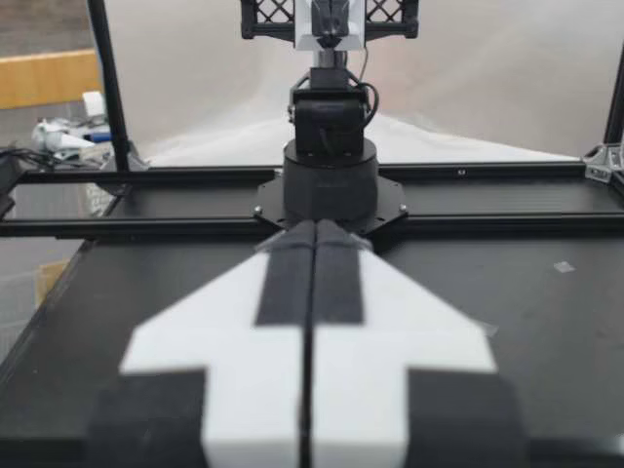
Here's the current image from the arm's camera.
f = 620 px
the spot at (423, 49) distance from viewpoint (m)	1.024
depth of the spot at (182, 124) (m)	1.015
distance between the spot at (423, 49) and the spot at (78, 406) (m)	0.772
